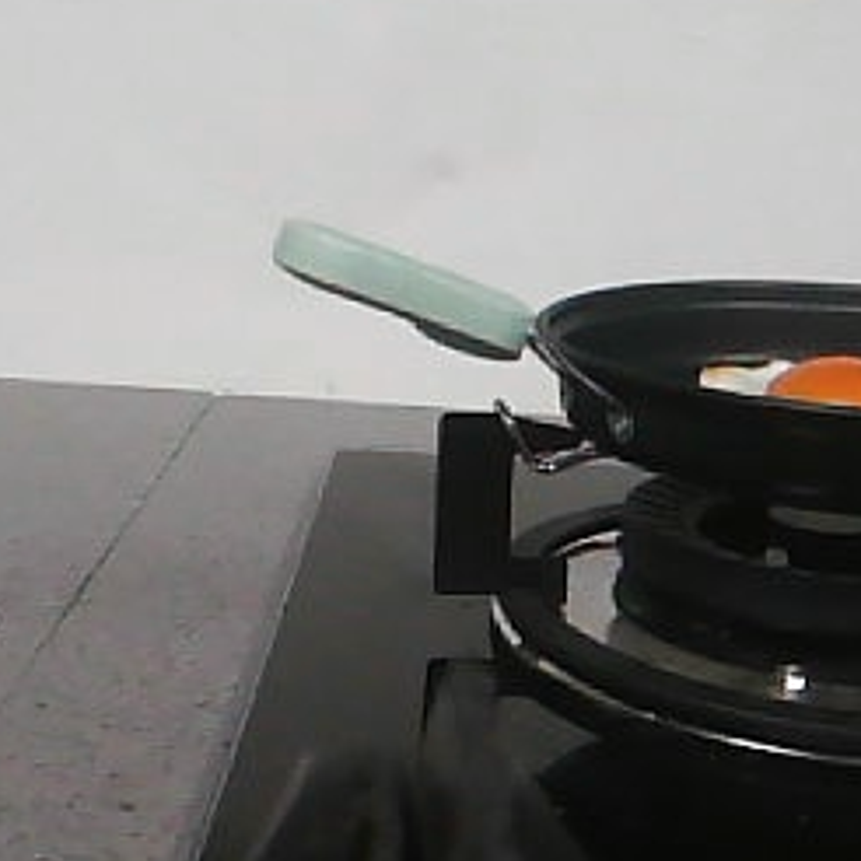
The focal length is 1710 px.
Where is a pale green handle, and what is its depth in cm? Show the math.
Pixel: (400, 288)
Edge pixels: (278, 238), (531, 342)
Span in pixels = √((531 − 278)² + (342 − 238)²) = 274 px
Real span ≈ 6.4 cm
Depth = focal length × real span ÷ span in pixels = 1710 × 6.4 ÷ 274 = 39.9 cm
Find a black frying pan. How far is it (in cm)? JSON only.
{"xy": [855, 453], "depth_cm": 37.6}
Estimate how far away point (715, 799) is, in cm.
37.8
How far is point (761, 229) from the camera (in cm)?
71.9
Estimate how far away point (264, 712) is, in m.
0.411
